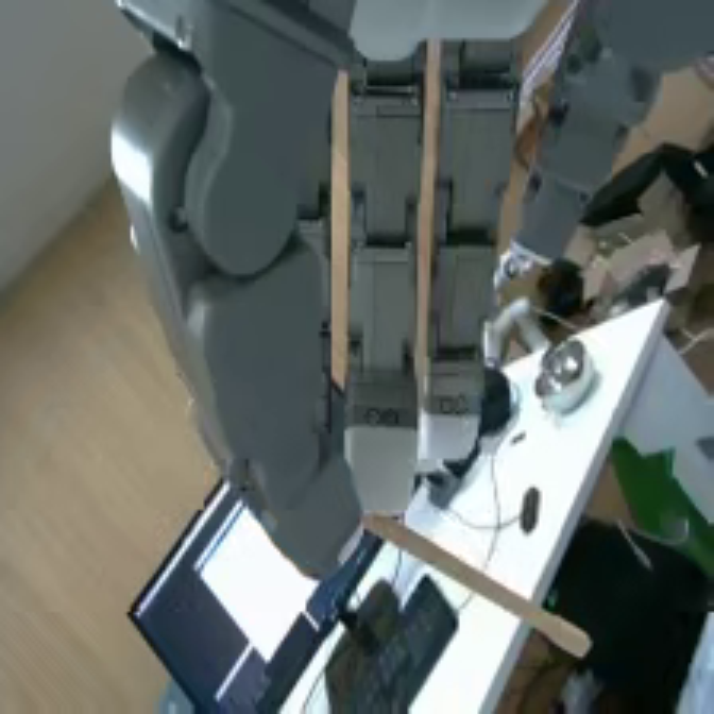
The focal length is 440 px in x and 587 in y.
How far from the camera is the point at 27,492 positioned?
224.5cm

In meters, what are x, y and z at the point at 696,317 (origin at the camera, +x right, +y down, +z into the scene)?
(1.449, -0.125, 1.874)

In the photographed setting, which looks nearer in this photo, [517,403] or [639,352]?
[639,352]

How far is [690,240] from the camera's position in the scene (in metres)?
2.026

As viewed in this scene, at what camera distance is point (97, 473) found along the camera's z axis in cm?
234.6

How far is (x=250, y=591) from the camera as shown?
87.2 centimetres

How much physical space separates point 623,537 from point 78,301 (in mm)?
2709

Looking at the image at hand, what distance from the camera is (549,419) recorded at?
2.682 feet

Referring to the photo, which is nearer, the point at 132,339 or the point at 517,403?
the point at 517,403

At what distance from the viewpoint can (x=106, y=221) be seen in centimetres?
254.4

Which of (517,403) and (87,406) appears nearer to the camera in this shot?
(517,403)

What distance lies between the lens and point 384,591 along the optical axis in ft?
3.051

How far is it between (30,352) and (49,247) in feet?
1.523

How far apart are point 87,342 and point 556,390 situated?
99.24 inches

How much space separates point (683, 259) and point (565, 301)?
892 millimetres

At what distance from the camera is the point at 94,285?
248.9 cm

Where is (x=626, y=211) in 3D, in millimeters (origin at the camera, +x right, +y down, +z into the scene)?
(1373, -561, 2248)

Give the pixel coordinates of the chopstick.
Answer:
[476, 584]
